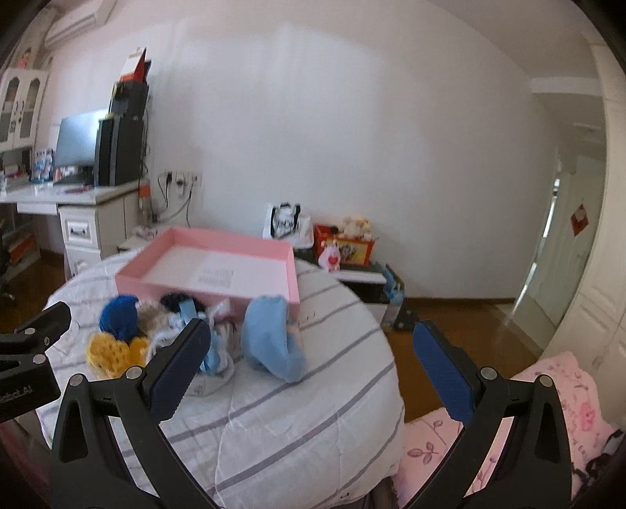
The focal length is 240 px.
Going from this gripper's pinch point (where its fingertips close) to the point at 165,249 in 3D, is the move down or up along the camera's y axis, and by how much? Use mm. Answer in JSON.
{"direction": "up", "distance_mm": 44}

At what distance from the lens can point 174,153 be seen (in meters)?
1.264

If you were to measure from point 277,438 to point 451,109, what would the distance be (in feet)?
6.836

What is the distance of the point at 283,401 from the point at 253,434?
5.5cm

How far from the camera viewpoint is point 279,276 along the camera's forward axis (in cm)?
50.1

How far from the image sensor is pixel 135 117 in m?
0.985

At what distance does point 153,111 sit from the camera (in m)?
1.119

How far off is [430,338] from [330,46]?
1.737 meters

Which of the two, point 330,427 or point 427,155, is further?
point 427,155

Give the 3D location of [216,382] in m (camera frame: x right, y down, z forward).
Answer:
(-0.103, 0.141, 0.224)

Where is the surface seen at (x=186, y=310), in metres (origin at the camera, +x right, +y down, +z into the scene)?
(-0.134, 0.061, 0.232)

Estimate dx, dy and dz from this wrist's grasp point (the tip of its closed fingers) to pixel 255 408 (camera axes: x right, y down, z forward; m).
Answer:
(-0.060, 0.128, 0.084)

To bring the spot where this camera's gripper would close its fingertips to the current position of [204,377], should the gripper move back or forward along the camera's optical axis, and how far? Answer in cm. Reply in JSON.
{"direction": "forward", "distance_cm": 8.2}

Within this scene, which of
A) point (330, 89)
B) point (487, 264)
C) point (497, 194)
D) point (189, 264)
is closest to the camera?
point (189, 264)

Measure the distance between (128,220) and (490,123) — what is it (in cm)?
283.1

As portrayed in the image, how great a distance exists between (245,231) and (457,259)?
5.938 feet

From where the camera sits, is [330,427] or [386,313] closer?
[330,427]

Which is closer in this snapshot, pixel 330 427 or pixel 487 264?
pixel 330 427

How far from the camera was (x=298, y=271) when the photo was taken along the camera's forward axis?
0.537 meters

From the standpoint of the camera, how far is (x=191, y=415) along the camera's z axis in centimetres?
18.3

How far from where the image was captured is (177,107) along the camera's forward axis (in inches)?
45.33

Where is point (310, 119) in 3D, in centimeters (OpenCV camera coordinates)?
(-0.1, -82.5, 132.7)

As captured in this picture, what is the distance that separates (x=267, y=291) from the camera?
43.8 centimetres

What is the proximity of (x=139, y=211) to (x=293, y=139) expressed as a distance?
1.077 metres

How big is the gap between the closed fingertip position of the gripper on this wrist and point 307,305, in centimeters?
29.6

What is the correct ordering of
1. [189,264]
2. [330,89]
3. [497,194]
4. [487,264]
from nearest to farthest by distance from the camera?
[189,264] → [330,89] → [497,194] → [487,264]

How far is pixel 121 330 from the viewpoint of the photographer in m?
0.205
